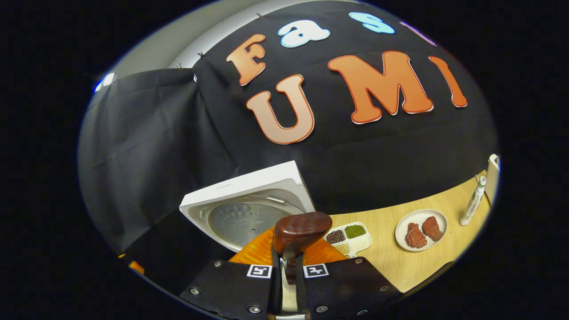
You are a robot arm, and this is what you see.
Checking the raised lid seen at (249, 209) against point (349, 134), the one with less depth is the raised lid seen at (249, 209).
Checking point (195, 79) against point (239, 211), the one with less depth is point (239, 211).
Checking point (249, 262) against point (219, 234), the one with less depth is point (249, 262).
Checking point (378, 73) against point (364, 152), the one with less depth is point (378, 73).
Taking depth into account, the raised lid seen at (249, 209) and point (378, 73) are 0.61 m apart.
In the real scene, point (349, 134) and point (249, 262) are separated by 0.56 m, point to point.
